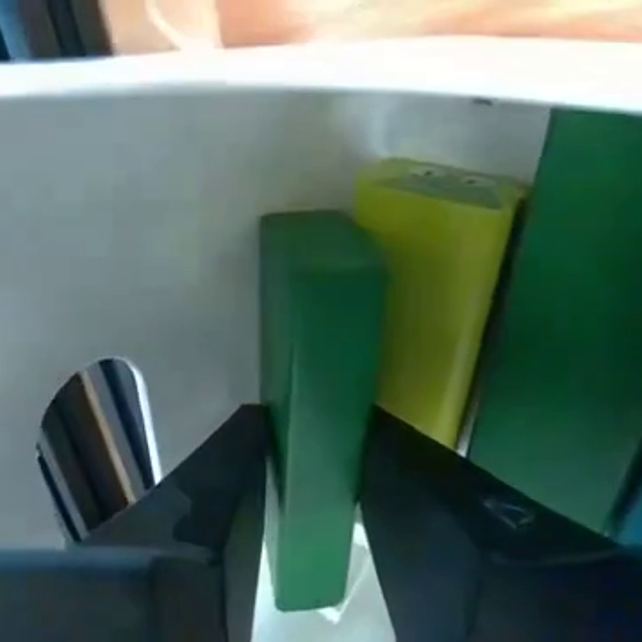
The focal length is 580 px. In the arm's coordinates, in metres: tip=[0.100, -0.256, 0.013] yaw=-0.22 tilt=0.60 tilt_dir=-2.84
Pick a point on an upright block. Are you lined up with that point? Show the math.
Upright block: at (312, 419)
Spot straight below the gripper: (313, 427)
Gap right in the picture ≈ 0.005 m
Gap up in the picture ≈ 0.015 m
Picture right, in the arm's axes = (cos(yaw), sin(yaw)) = (cos(-0.22), sin(-0.22)) = (0.976, -0.218)
Picture up, in the arm's axes = (-sin(yaw), cos(yaw)) = (0.218, 0.976)
Move = gap right × picture right + gap up × picture up = 0.005 × (0.976, -0.218) + 0.015 × (0.218, 0.976) = (0.008, 0.014) m
Target = tip + move = (0.100, -0.256) + (0.008, 0.014) = (0.108, -0.242) m
Distance to move = √(0.008² + 0.014²) = 0.016 m
Lined up (within 0.02 m)? 0.016 < 0.02, so yes
